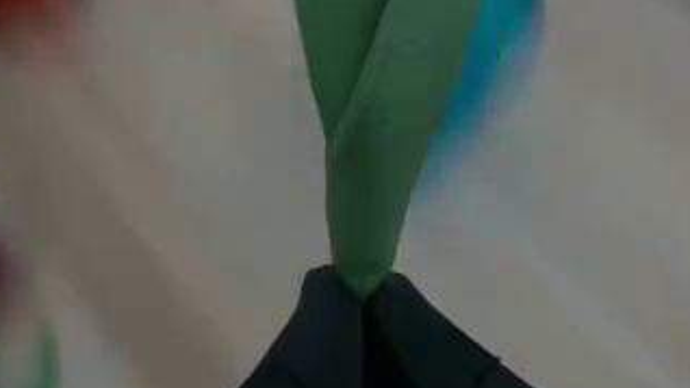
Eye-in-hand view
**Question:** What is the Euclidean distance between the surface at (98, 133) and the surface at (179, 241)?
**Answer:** 5.3 centimetres

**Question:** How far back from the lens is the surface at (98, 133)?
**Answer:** 25.6 centimetres

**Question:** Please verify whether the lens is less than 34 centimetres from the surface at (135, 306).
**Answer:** yes

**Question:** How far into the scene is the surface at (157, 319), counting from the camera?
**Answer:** 23.4 centimetres

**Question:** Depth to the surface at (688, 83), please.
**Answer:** 26.8 centimetres

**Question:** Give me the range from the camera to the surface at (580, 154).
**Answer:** 25.7 centimetres

